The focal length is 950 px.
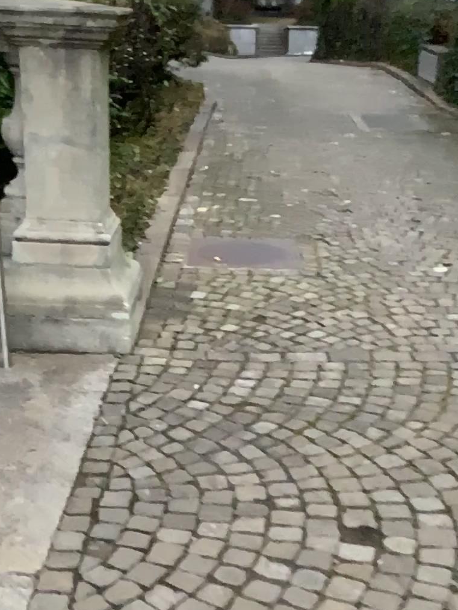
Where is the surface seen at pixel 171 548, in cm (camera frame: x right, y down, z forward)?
(-17, 71, 274)

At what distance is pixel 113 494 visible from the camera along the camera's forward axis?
3.02 m

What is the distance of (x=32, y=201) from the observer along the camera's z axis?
13.7ft

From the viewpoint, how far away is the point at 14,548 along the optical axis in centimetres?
269

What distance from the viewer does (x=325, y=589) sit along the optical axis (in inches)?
101

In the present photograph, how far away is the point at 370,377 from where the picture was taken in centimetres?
401

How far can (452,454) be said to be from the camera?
335cm

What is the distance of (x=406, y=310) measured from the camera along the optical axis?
4846 mm

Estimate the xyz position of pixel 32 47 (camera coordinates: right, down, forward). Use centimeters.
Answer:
(-81, -106, 399)

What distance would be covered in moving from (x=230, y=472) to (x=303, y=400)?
68 centimetres

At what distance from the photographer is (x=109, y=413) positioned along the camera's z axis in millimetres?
3612

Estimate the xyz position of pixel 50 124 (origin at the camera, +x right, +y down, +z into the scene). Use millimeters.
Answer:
(-758, -762, 4086)

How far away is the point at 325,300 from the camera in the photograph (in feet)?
16.3
